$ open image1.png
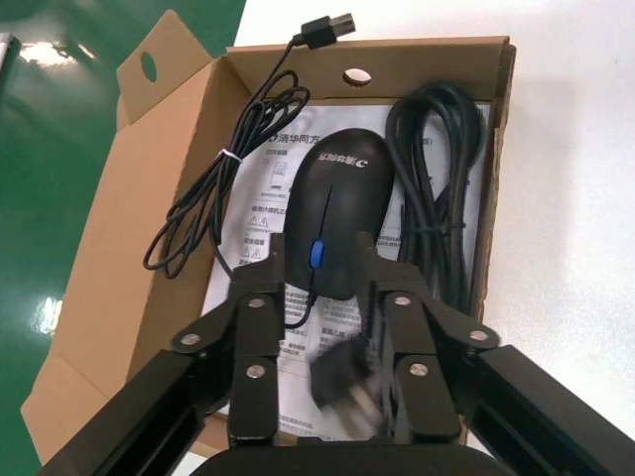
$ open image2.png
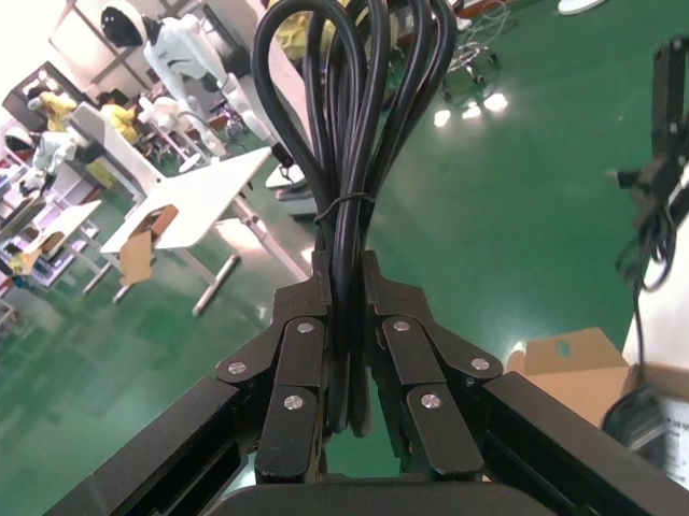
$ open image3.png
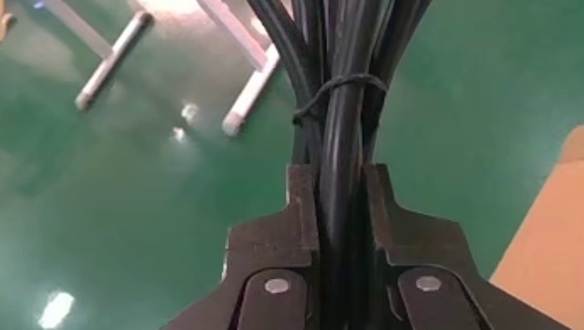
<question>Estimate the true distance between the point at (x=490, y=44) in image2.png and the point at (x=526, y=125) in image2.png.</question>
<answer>Straight line: 92.8 cm.</answer>
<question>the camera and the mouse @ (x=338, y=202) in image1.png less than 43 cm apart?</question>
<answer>Yes.</answer>
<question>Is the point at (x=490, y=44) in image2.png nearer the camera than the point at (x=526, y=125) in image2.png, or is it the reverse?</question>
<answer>The point at (x=526, y=125) in image2.png is the nearer one.</answer>
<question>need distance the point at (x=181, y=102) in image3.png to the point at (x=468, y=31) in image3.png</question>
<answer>Best guess: 114.3 cm.</answer>
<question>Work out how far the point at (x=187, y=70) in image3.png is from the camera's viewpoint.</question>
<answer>I'd say 274.9 cm.</answer>
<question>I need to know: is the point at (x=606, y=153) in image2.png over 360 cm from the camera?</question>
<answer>No.</answer>
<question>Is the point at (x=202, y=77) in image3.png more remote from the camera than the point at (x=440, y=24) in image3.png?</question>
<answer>Yes.</answer>
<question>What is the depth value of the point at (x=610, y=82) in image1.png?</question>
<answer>I'd say 26.1 cm.</answer>
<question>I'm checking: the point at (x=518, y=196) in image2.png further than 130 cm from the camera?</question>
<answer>Yes.</answer>
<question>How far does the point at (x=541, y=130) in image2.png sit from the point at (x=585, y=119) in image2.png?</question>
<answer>16.5 cm or so.</answer>
